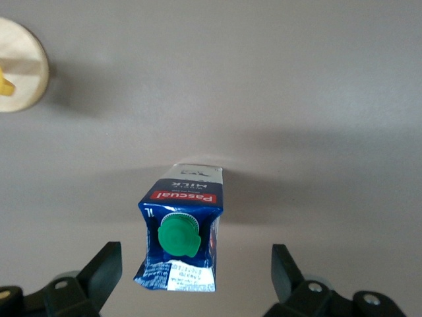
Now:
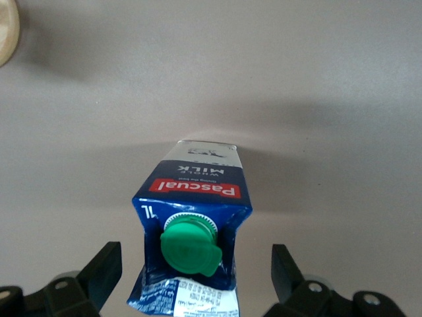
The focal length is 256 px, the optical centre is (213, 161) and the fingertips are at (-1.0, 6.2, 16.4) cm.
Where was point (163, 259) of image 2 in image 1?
[159, 246]
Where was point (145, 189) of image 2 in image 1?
[147, 197]
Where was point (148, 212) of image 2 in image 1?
[149, 212]
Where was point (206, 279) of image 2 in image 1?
[190, 259]
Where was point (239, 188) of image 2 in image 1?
[216, 196]
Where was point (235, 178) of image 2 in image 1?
[214, 190]
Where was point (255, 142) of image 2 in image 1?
[238, 164]
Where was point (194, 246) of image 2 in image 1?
[182, 235]
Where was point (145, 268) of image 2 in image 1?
[147, 253]
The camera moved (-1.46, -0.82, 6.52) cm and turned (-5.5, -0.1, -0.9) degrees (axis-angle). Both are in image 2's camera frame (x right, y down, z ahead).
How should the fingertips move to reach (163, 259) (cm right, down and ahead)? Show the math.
Same point in image 1: (159, 246)
Lens distortion: small
Without the rotation = (159, 246) rotated by (5.5, 0.1, 0.9) degrees = (160, 219)
Shift in y = 219 - 259 = -40 px
Pixels from centre = 219 - 161 = 58 px
Depth = (focal length * move down - pixels from centre * move ahead) / shift = (256 * (-0.82) - 58 * 6.52) / (-40) = (-209.92 - 378.16) / (-40) = -588.08 / (-40) = 14.7 cm
Right of the camera = (x - centre x) * depth / focal length = (163 - 213) * 14.7 / 256 = -2.9 cm
Down from the camera = (y - centre y) * depth / focal length = (259 - 161) * 14.7 / 256 = 5.6 cm
From the fingertips = (right, down, depth) - fingertips = (-2.9, 5.6, 14.7) - (-1.0, 6.2, 16.4) = (-1.9, -0.6, -1.7) cm
Between the fingers? yes
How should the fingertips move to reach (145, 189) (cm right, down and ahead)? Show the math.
Same point in image 1: (147, 197)
Lens distortion: small
Without the rotation = (147, 197) rotated by (5.5, 0.1, 0.9) degrees = (148, 171)
Shift in y = 171 - 189 = -18 px
Pixels from centre = 171 - 161 = 10 px
Depth = (focal length * move down - pixels from centre * move ahead) / shift = (256 * (-0.82) - 10 * 6.52) / (-18) = (-209.92 - 65.2) / (-18) = -275.12 / (-18) = 15.3 cm
Right of the camera = (x - centre x) * depth / focal length = (145 - 213) * 15.3 / 256 = -4.1 cm
Down from the camera = (y - centre y) * depth / focal length = (189 - 161) * 15.3 / 256 = 1.7 cm
From the fingertips = (right, down, depth) - fingertips = (-4.1, 1.7, 15.3) - (-1.0, 6.2, 16.4) = (-3.1, -4.5, -1.1) cm
Between the fingers? no
